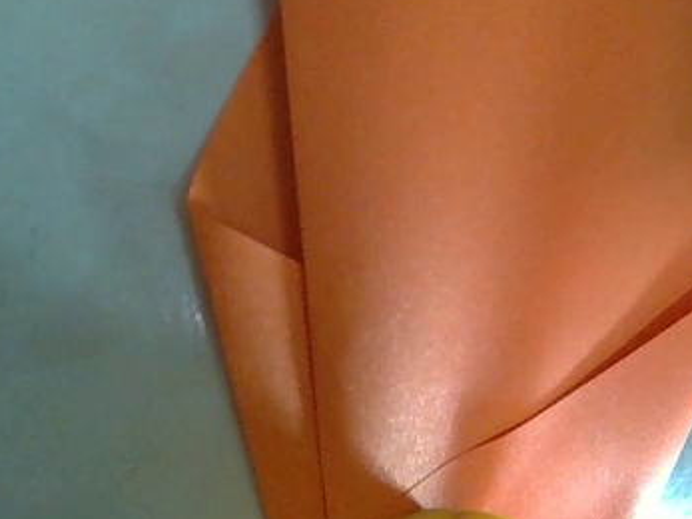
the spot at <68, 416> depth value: 2.4 in
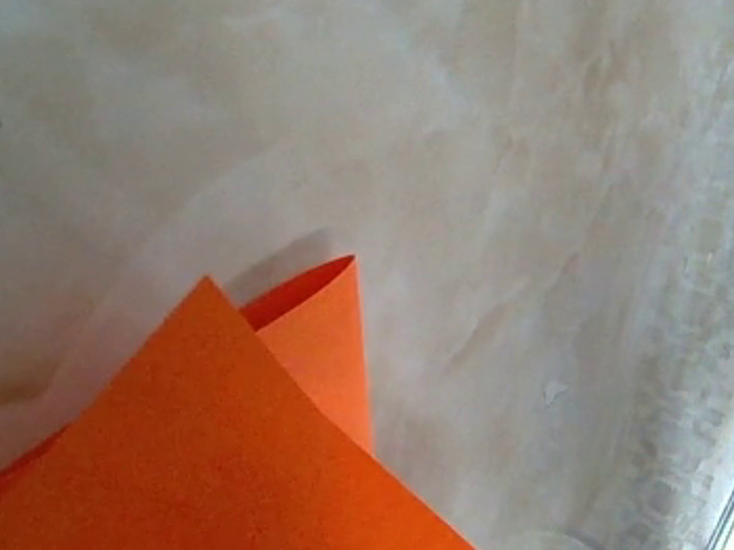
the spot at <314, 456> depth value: 3.4 in
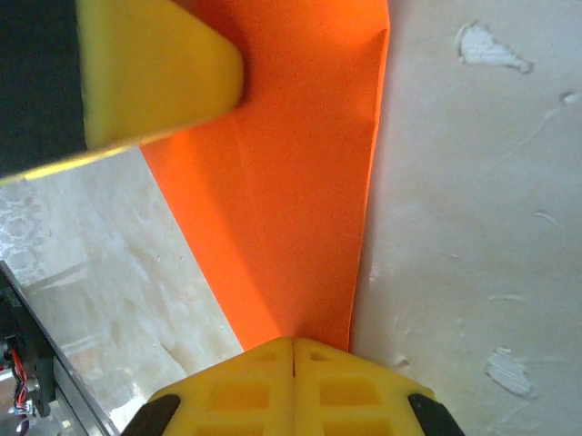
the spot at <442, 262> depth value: 2.6 in
